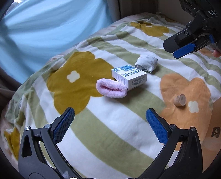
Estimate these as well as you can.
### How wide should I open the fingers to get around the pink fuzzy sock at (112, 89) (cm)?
4.3 centimetres.

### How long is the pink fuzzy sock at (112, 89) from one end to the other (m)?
0.078 metres.

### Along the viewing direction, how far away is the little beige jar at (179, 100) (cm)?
17.0 centimetres.

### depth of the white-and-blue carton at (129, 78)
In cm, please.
19.2 centimetres.

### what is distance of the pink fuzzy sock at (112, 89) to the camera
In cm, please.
20.5 centimetres.

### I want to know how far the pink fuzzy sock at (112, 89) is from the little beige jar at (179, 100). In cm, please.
18.7 centimetres.

